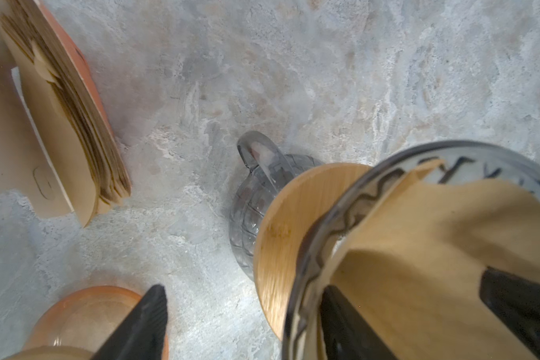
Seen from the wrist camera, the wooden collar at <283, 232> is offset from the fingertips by 20 millimetres right.
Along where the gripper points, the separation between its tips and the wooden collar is 40 millimetres.
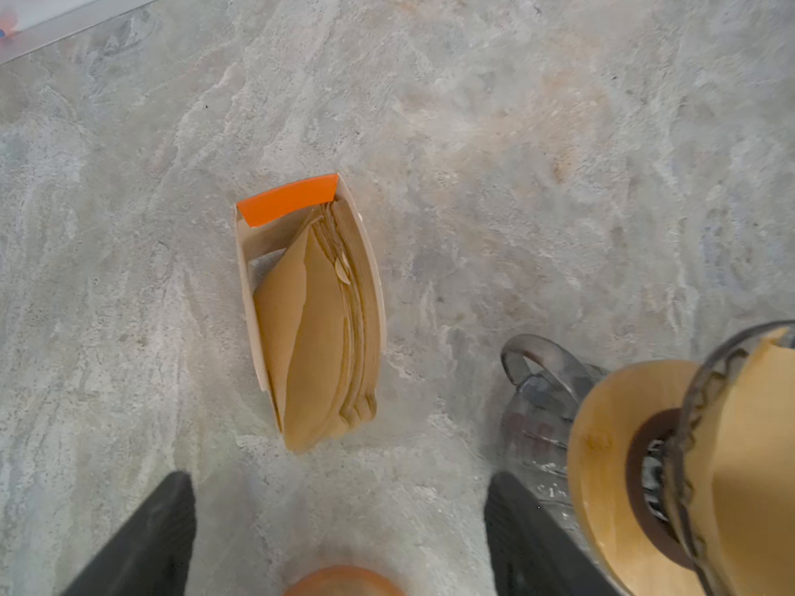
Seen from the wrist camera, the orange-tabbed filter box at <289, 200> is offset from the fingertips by 25 millimetres left.
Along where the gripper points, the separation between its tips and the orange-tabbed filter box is 150 millimetres.
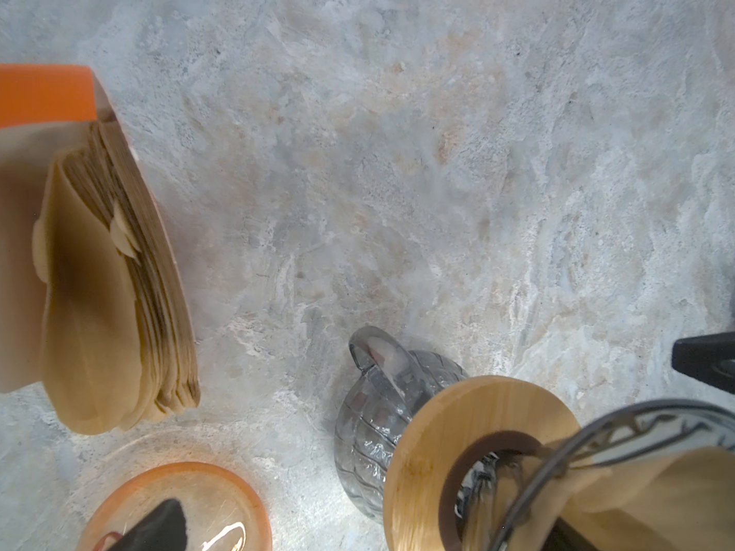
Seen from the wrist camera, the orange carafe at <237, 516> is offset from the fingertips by 73 millimetres left.
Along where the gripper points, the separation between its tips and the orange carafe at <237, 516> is 85 millimetres.
